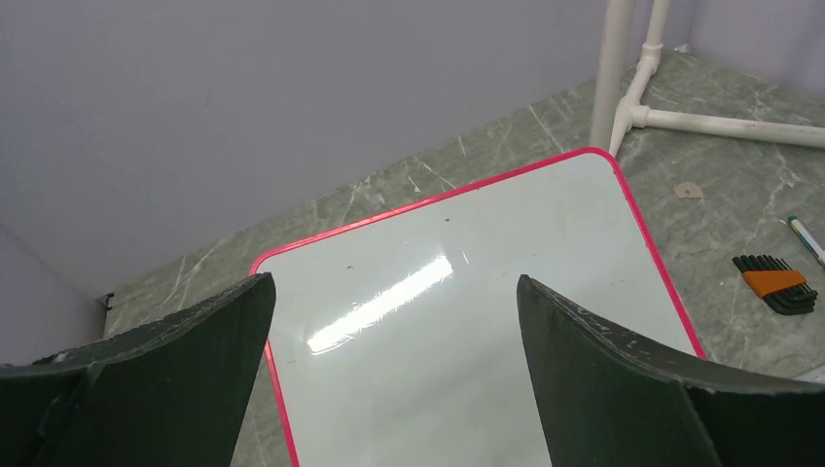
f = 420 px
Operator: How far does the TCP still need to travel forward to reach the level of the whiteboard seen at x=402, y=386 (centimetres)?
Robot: About 3.8 centimetres, forward only.
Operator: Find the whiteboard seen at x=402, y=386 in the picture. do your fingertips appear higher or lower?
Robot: The fingertips are higher in the picture.
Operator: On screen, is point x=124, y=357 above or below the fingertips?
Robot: Point x=124, y=357 appears below the fingertips in the camera image.
